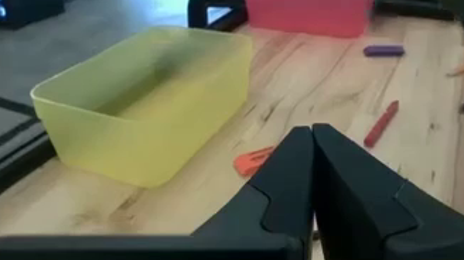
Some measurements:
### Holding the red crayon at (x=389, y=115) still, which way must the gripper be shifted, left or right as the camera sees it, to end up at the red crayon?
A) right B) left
A)

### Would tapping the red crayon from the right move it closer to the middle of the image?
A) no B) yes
B)

